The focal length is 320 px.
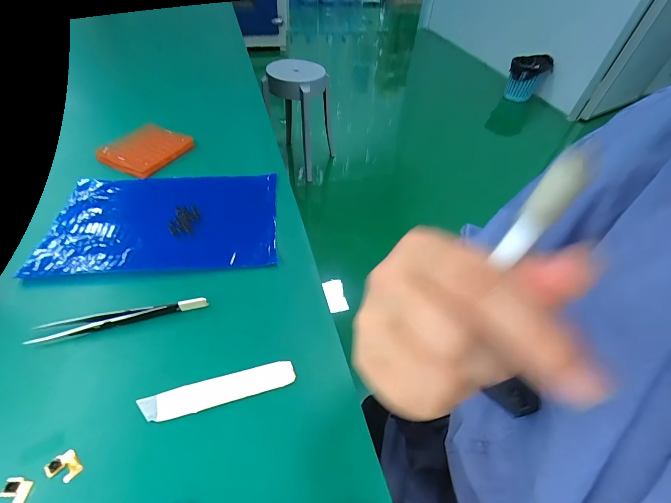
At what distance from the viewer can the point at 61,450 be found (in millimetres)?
197

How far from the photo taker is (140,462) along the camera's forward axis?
196mm

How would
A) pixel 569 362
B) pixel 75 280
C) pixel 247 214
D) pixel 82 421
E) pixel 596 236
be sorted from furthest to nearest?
pixel 247 214
pixel 75 280
pixel 82 421
pixel 596 236
pixel 569 362

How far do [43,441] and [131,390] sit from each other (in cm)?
5.2

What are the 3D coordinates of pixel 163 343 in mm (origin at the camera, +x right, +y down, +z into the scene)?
(-132, 71, 244)

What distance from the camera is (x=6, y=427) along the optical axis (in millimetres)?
206

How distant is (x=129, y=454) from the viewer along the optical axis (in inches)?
7.82

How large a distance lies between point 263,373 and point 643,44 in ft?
8.92

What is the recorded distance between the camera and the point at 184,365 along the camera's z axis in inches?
9.24

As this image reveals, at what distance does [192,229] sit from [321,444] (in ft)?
0.81

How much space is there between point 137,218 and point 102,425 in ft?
0.64

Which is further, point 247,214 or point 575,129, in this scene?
point 575,129

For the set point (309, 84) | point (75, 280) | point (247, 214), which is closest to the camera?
point (75, 280)

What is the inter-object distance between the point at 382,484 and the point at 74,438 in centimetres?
19.6

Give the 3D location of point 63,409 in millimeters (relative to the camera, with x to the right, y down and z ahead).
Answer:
(-182, 106, 213)

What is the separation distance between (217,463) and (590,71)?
260.0cm

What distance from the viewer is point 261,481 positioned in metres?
0.19

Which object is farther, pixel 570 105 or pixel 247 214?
pixel 570 105

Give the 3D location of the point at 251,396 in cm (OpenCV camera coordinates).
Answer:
(-5.9, 10.2, 22.4)

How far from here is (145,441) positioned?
0.20 meters

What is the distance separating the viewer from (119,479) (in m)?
0.19

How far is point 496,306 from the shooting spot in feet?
0.31

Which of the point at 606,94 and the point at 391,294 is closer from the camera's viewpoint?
the point at 391,294
